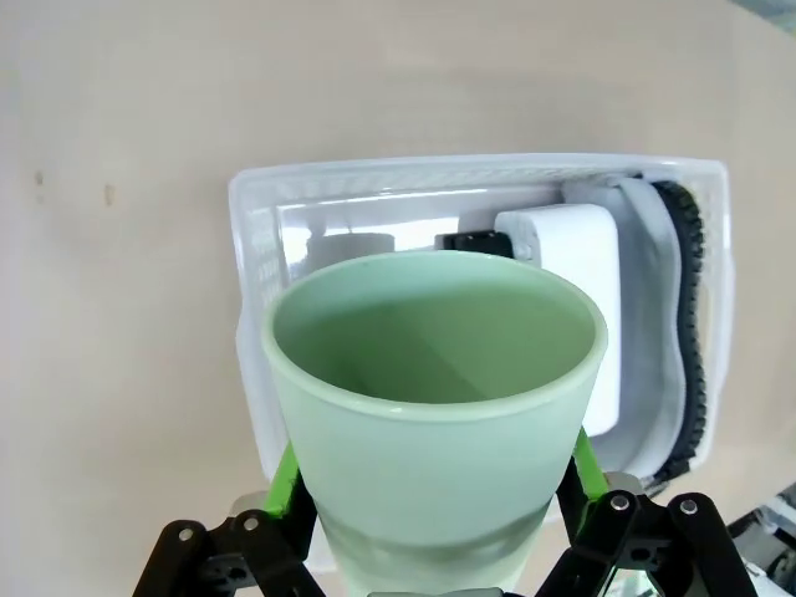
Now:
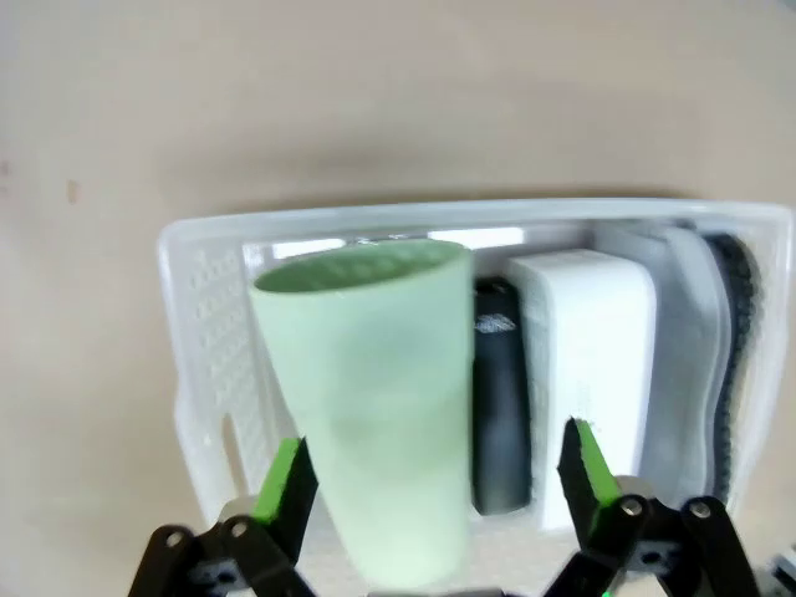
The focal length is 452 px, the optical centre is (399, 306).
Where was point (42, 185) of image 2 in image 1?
[78, 189]
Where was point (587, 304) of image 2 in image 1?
[562, 242]
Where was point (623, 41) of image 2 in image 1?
[574, 32]
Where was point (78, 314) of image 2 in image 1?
[119, 301]
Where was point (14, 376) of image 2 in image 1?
[53, 370]
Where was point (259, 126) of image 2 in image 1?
[277, 124]
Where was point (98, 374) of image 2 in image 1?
[140, 356]
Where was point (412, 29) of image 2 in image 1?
[397, 36]
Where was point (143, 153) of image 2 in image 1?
[175, 153]
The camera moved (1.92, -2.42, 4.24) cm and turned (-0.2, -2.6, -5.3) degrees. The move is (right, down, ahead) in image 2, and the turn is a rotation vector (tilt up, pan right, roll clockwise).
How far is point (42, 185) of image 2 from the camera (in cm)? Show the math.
In image 1: (78, 189)
Lens distortion: too large to triangulate
Depth by eye: about 19.5 cm
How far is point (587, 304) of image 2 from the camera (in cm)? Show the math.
In image 1: (562, 242)
Lens distortion: too large to triangulate
Depth by eye: about 17.3 cm
